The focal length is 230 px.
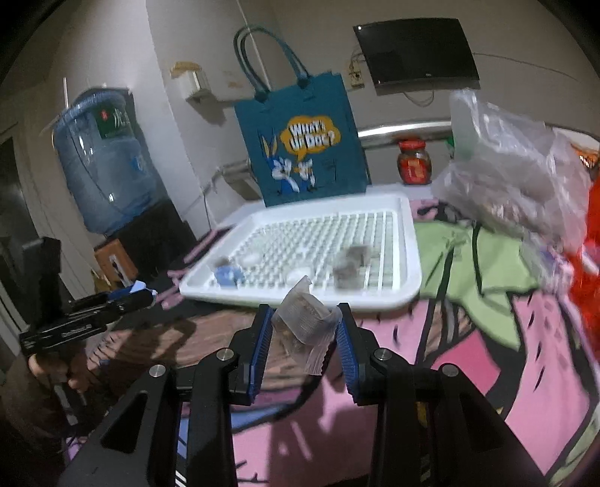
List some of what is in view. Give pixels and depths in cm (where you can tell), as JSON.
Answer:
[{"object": "tray", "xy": [409, 255], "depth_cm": 22.1}, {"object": "small clear packet", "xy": [306, 324]}, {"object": "water bottle", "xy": [101, 165]}, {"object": "patterned table", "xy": [488, 356]}]

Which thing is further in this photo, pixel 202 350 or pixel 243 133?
pixel 243 133

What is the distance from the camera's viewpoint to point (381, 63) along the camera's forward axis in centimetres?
103.8

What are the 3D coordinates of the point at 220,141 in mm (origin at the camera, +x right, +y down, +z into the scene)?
(-266, -364, 664)

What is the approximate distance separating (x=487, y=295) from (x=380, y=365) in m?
0.19

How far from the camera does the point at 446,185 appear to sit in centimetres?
31.7

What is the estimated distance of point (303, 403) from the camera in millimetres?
157

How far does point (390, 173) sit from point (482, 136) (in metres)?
0.36

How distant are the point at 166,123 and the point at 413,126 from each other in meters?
0.66

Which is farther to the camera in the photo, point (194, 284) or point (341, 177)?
point (341, 177)

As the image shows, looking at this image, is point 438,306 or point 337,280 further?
point 337,280

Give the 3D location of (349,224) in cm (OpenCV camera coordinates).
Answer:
(7.9, -4.5, 37.0)

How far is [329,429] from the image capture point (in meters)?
0.13

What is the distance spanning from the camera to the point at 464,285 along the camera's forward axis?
19.8 cm

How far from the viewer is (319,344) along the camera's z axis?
0.12 meters

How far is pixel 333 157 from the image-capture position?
0.47 meters

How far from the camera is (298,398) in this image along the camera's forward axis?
16.2 centimetres

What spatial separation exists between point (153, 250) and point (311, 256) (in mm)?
459
